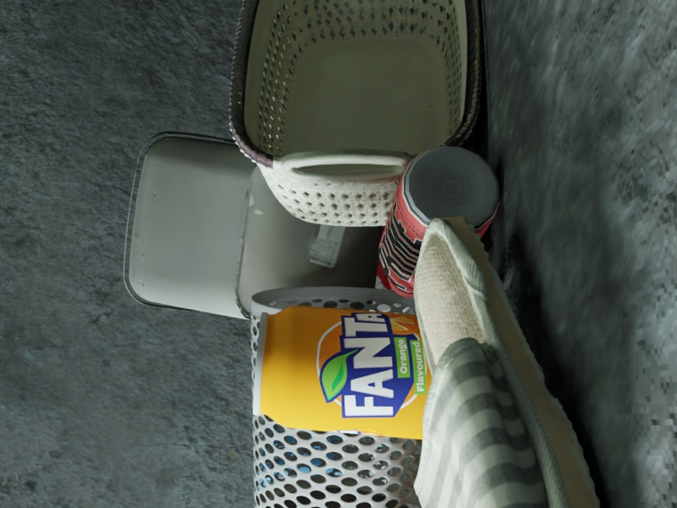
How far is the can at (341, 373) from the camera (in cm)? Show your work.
Endpoints: (253, 374), (430, 375)
Actual size ≈ 11.5 cm
Size in the image = √((430 - 253)² + (375 - 374)²) = 177 px
Focal length ≈ 820 px
Distance from the camera = focal length · actual size / size in the image = 820 · 11.5 / 177 = 53.3 cm
